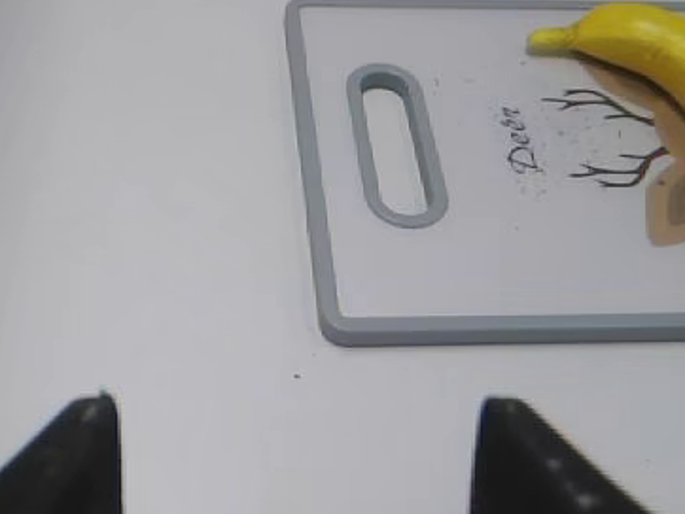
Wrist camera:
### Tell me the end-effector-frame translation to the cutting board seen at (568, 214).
5.2 inches right, 3.2 inches down, 12.5 inches forward

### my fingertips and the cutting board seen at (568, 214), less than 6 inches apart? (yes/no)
no

